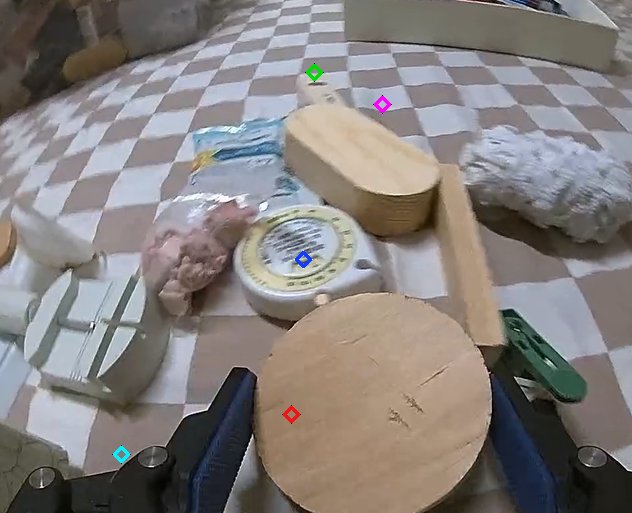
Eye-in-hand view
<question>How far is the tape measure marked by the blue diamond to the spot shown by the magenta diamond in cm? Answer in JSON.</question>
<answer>{"answer_cm": 16.0}</answer>
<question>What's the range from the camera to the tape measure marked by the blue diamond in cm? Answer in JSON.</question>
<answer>{"answer_cm": 15.5}</answer>
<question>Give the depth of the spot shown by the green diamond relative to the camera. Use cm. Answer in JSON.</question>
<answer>{"answer_cm": 31.6}</answer>
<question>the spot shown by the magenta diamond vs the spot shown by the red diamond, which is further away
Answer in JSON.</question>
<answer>{"answer": "spot shown by the magenta diamond"}</answer>
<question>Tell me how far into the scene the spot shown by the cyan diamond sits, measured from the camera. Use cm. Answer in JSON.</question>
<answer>{"answer_cm": 12.3}</answer>
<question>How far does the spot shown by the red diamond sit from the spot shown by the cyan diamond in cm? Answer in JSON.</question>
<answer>{"answer_cm": 7.3}</answer>
